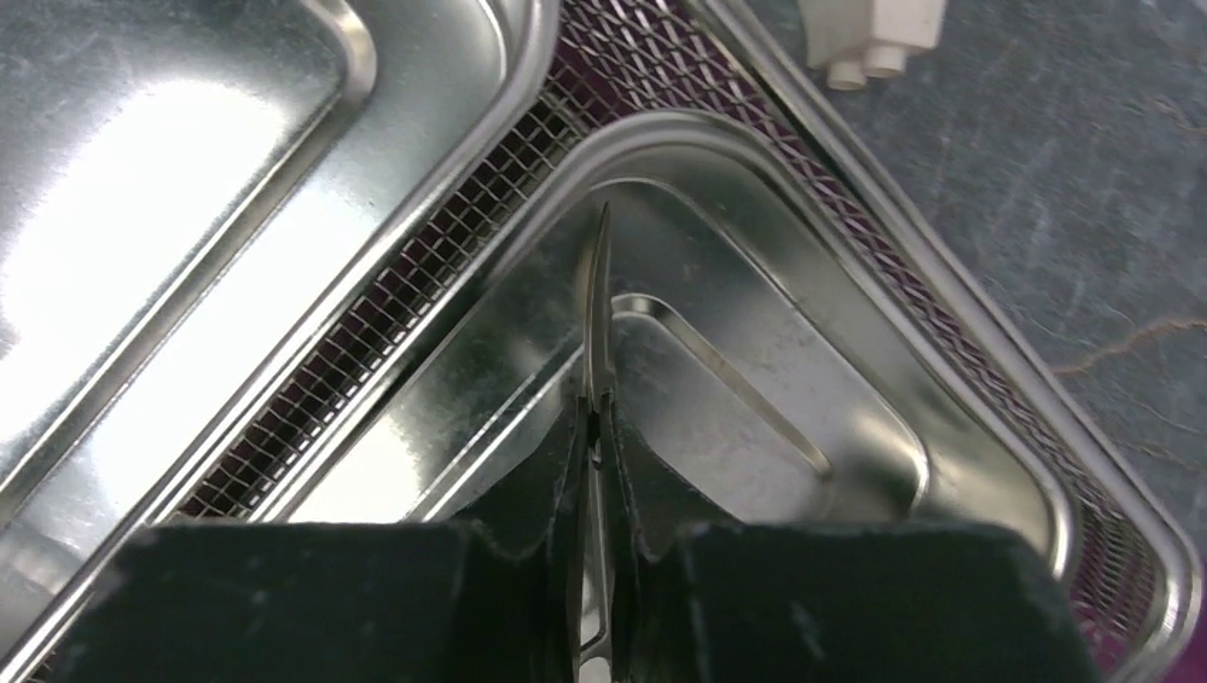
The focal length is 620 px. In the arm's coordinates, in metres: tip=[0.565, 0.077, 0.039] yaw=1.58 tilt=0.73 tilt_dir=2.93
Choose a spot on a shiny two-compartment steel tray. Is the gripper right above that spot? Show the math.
Shiny two-compartment steel tray: pixel (228, 131)
Going straight down, the gripper lands at: (583, 396)
Gap right in the image ~ -0.081 m
Gap up in the image ~ 0.066 m
Image right, in the arm's axes = (cos(yaw), sin(yaw)) = (cos(1.58), sin(1.58)) = (-0.009, 1.000)
Image up, in the arm's axes = (-sin(yaw), cos(yaw)) = (-1.000, -0.009)
Move = gap right * image right + gap up * image up = -0.081 * (-0.009, 1.000) + 0.066 * (-1.000, -0.009) = (-0.065, -0.082) m
Target = tip + move = (0.565, 0.077) + (-0.065, -0.082) = (0.500, -0.005) m
Distance to move = sqrt((-0.065)**2 + (-0.082)**2) = 0.105 m
Lined up (within 0.02 m)? 0.105 >= 0.02, so no
